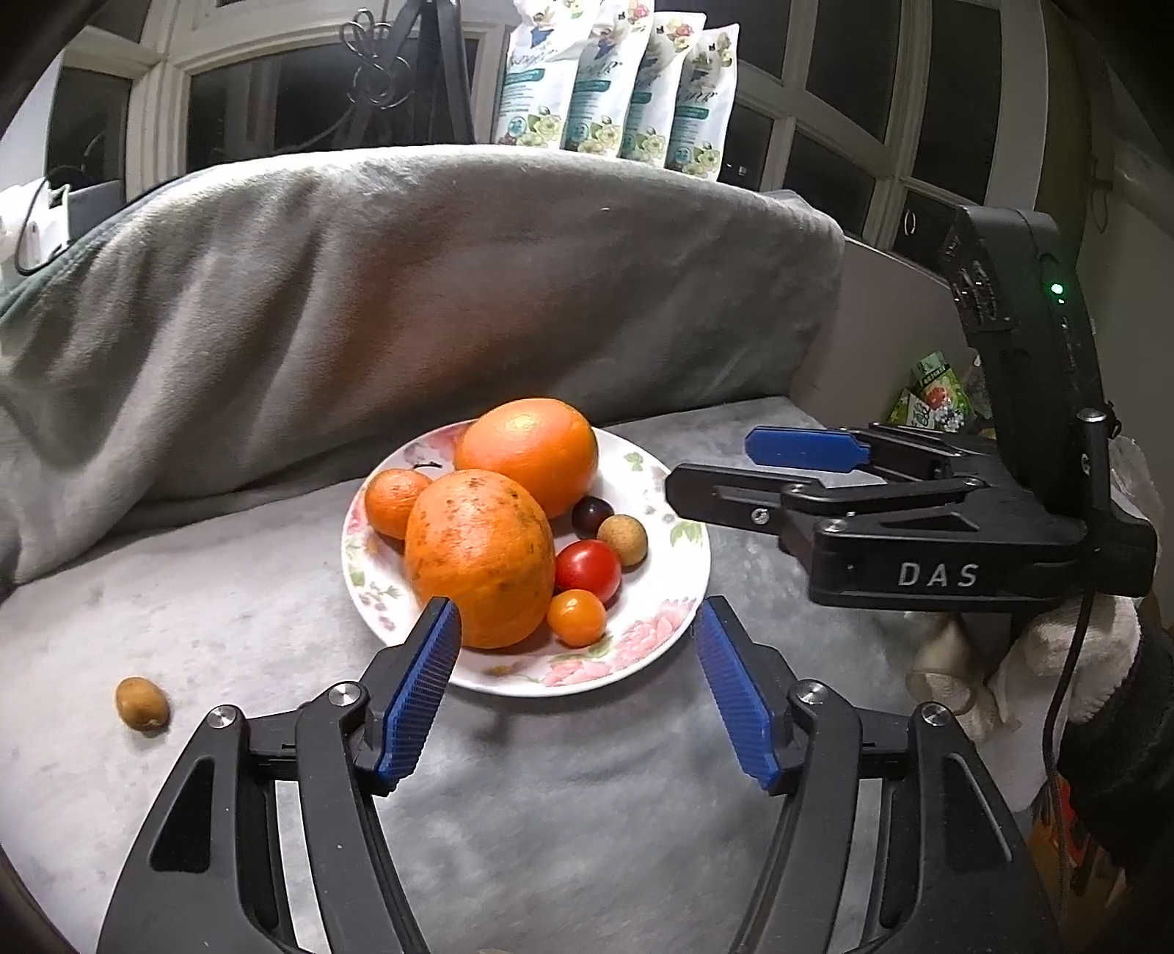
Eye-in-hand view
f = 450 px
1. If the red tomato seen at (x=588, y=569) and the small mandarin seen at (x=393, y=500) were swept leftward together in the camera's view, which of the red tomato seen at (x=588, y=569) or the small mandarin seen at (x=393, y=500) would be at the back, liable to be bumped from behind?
The red tomato
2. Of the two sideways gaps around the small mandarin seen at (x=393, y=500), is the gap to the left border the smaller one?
Yes
